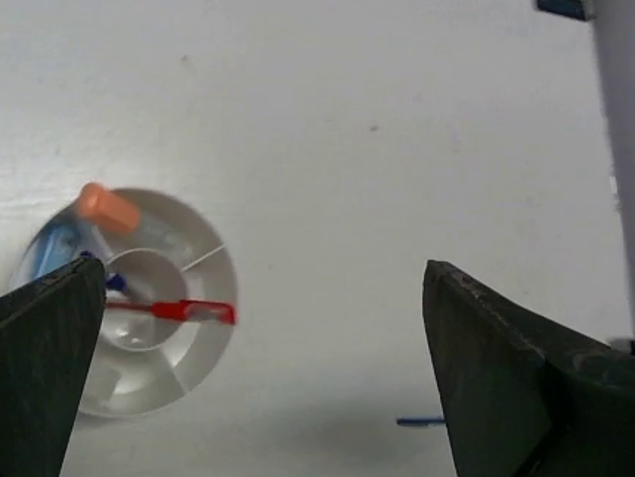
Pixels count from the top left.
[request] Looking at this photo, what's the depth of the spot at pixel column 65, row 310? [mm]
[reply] 123mm.
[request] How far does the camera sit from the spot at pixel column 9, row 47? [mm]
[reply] 431mm.
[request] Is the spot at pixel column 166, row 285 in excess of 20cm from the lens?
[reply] Yes.
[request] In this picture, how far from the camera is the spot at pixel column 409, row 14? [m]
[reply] 0.644m.
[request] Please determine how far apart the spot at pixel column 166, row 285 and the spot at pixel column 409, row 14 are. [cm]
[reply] 44.0cm.
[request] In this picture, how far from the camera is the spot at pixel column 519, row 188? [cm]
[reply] 70.3cm.
